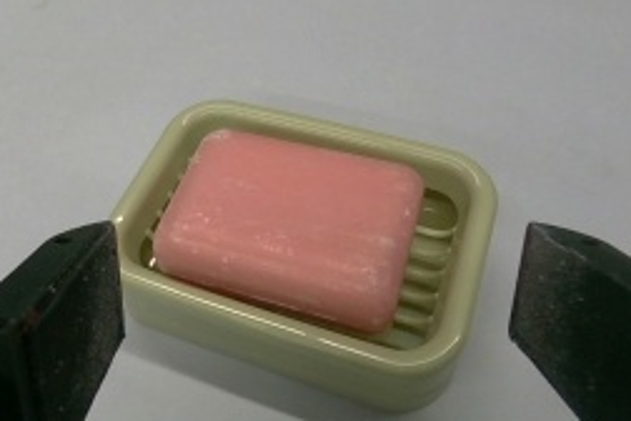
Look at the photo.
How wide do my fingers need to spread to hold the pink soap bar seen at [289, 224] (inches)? 2.9
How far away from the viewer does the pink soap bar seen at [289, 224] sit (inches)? 6.4
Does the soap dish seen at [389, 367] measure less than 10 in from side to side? yep
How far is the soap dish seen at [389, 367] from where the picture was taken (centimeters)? 15.2
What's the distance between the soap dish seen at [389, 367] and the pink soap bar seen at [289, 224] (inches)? 2.0
